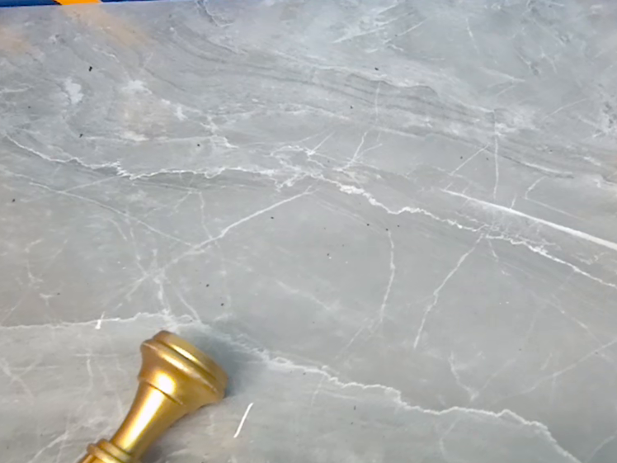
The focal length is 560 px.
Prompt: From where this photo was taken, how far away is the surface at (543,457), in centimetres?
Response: Somewhere near 16.5 centimeters.

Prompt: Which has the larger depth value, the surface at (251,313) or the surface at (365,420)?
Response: Farther: the surface at (251,313)

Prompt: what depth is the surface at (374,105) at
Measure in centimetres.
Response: It's about 30.4 centimeters away.

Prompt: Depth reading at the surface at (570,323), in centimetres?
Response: 19.5 centimeters, roughly.

